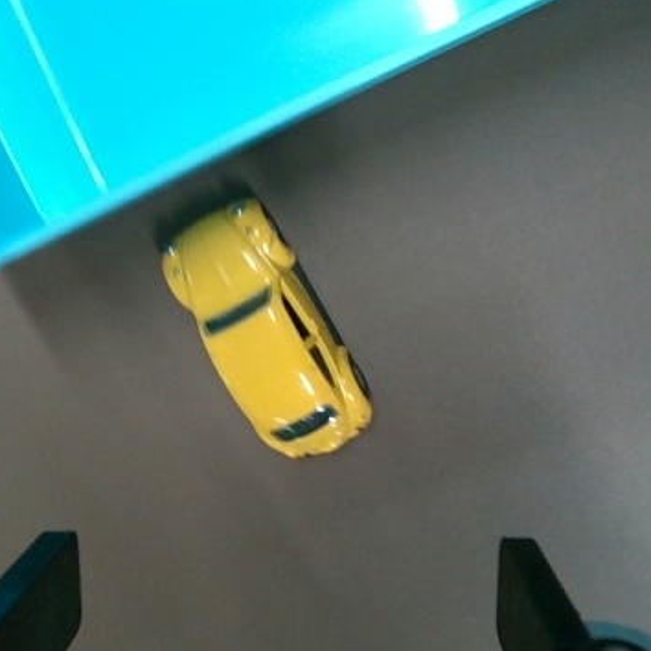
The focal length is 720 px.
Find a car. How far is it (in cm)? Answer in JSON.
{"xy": [267, 342], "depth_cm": 26.5}
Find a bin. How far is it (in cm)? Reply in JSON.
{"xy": [109, 41], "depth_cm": 27.7}
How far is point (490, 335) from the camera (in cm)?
28.9
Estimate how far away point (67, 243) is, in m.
0.298
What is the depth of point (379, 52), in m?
0.268
